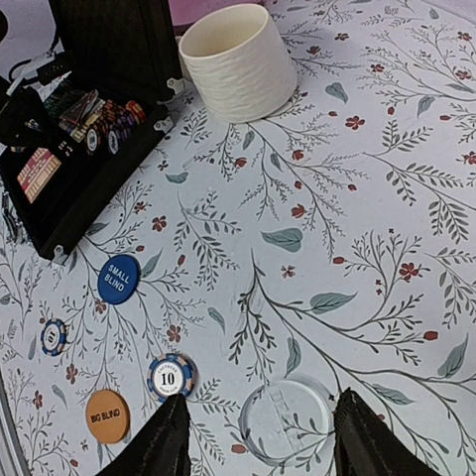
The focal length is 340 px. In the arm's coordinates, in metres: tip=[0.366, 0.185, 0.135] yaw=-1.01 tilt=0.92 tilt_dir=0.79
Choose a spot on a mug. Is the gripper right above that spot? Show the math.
Mug: pixel (237, 59)
Where the gripper would land: (318, 395)
Error right in the picture: about -0.030 m
Error up in the picture: about 0.249 m
Picture right, in the arm's axes = (cos(yaw), sin(yaw)) = (cos(-1.01), sin(-1.01)) = (0.532, -0.847)
Picture up, in the arm's axes = (-sin(yaw), cos(yaw)) = (0.847, 0.532)
Move = error right * picture right + error up * picture up = -0.030 * (0.532, -0.847) + 0.249 * (0.847, 0.532) = (0.195, 0.158) m
Target = tip + move = (0.366, 0.185) + (0.195, 0.158) = (0.561, 0.343) m
Distance to move = sqrt(0.195^2 + 0.158^2) = 0.251 m
Lined up (within 0.02 m)? 0.251 >= 0.02, so no
